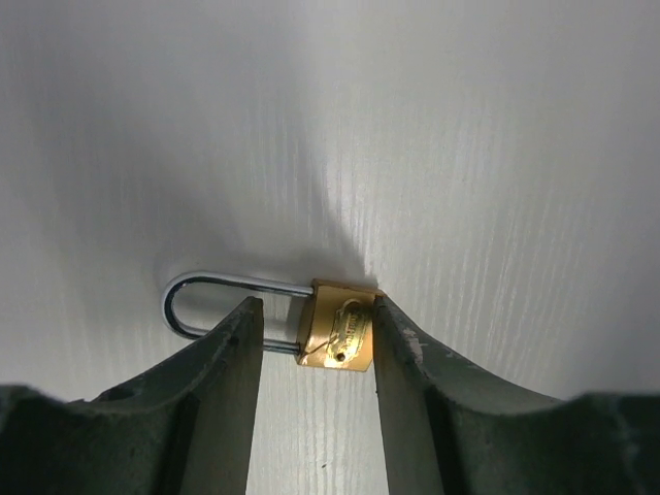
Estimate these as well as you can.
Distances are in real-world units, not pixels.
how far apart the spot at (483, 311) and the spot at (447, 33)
About 10.1 centimeters

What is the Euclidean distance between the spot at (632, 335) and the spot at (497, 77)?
About 13.6 centimeters

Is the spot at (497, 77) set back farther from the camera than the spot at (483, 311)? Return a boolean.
False

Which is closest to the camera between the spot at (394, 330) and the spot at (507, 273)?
The spot at (394, 330)

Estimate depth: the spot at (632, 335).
About 19.8 centimeters

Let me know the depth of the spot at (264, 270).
About 14.7 centimeters

